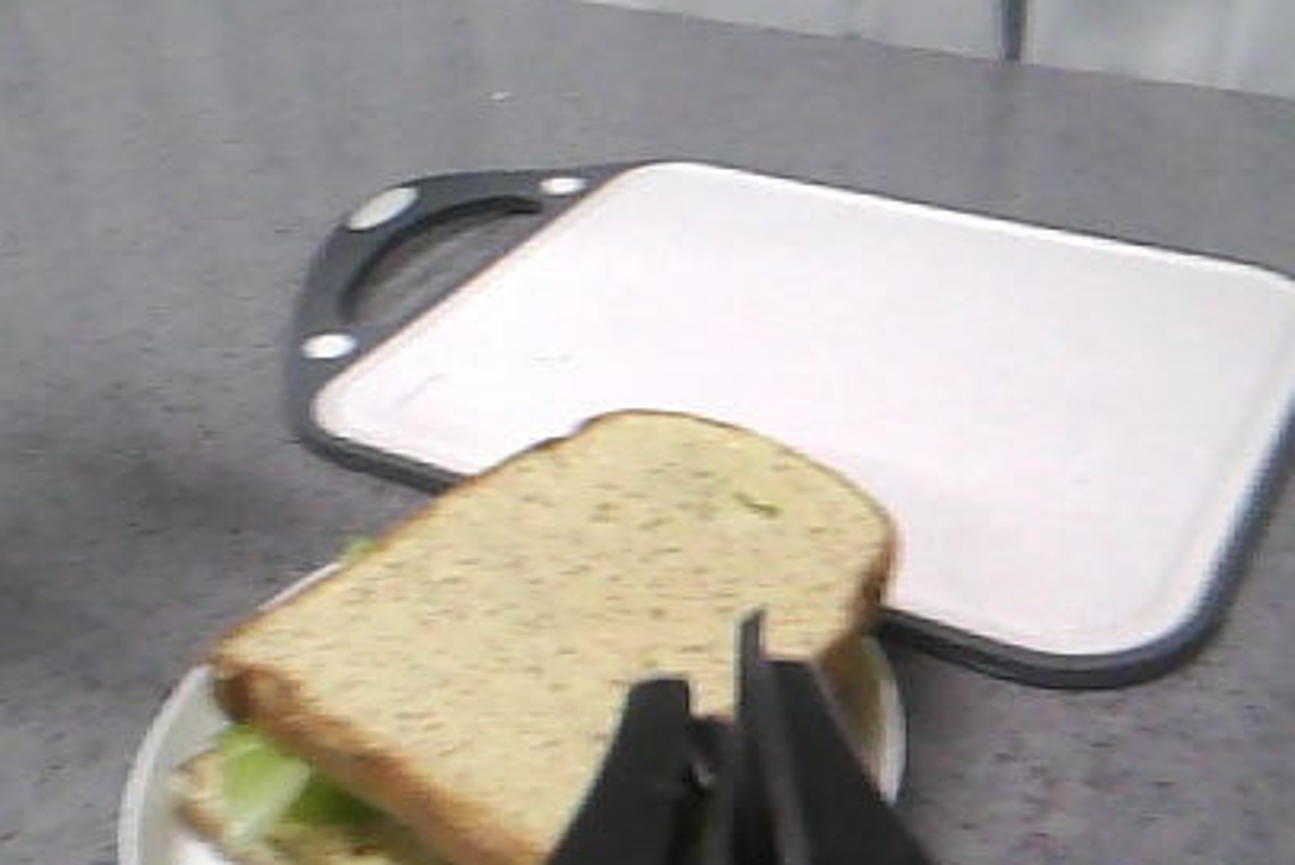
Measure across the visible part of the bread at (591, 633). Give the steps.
Real span ≈ 14.5 cm
Edges: (330, 775), (858, 489)
Span in the image = √((858 − 330)² + (775 − 489)²) = 600 px
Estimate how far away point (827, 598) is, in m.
0.362
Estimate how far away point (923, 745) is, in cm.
40.3
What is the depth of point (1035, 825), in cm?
37.9
